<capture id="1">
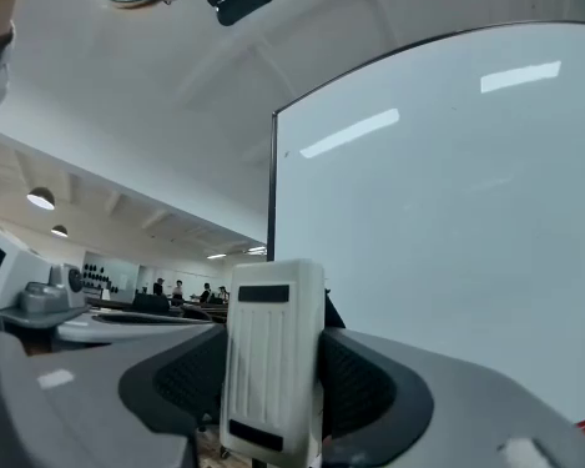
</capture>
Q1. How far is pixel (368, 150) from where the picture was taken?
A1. 14.5 in

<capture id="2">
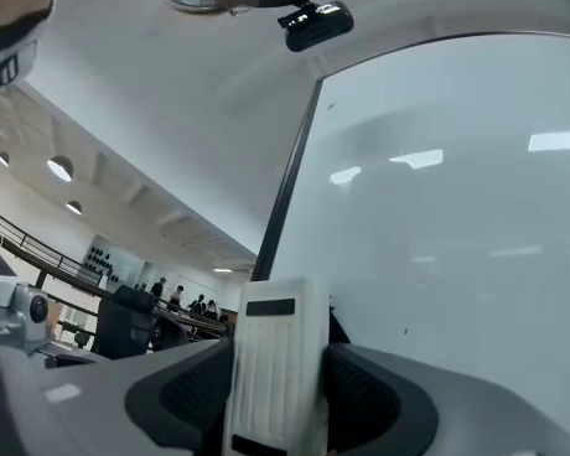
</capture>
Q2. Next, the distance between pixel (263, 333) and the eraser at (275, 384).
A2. 1.0 in

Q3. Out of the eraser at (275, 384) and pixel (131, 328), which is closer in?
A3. the eraser at (275, 384)

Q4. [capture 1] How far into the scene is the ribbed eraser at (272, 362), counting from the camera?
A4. 3.0 in

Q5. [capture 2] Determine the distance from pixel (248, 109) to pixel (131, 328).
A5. 122.1 in

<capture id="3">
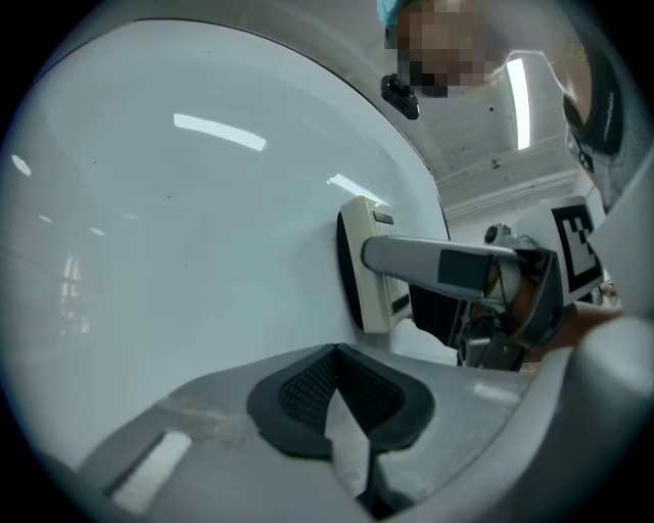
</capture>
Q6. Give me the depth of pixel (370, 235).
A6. 4.8 in

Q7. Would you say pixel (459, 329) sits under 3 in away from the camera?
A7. no

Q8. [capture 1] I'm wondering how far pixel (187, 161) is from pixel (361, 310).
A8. 118.4 in

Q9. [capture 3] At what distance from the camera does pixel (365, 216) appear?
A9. 4.8 in

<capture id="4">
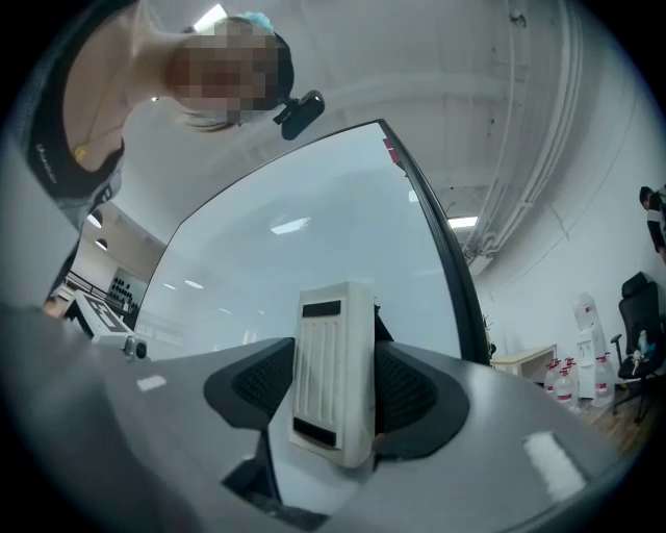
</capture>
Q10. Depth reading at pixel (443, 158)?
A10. 63.6 in

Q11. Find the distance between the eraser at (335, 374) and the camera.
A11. 3.1 in

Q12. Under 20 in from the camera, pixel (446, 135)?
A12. no

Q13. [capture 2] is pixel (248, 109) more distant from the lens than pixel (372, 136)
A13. yes

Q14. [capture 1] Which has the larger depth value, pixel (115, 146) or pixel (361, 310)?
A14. pixel (115, 146)

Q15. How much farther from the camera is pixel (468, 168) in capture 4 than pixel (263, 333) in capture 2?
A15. 59.3 in

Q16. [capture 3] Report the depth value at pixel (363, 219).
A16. 4.9 in

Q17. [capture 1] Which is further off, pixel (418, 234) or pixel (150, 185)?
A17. pixel (150, 185)

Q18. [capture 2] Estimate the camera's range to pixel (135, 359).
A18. 2.2 in

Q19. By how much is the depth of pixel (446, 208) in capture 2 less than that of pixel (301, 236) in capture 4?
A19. 4.3 in

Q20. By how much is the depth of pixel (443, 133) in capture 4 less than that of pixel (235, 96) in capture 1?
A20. 42.4 in

